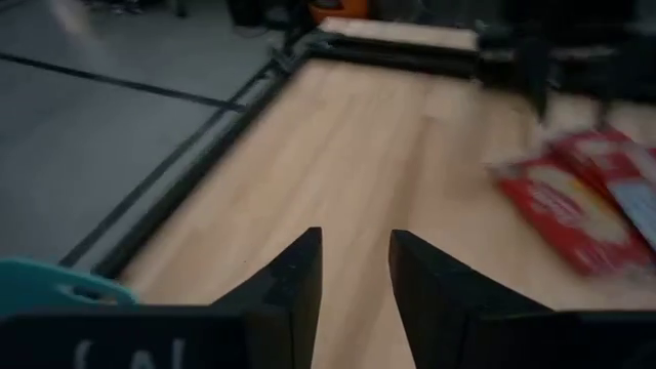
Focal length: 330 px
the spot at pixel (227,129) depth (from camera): 49 centimetres
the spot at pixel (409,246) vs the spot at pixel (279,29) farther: the spot at pixel (279,29)
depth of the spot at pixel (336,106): 53 centimetres
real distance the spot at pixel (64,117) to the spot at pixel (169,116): 71 centimetres
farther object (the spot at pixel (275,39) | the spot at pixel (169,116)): the spot at pixel (275,39)
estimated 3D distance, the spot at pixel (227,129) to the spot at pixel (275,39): 236 centimetres
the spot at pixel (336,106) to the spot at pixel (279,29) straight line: 248 centimetres
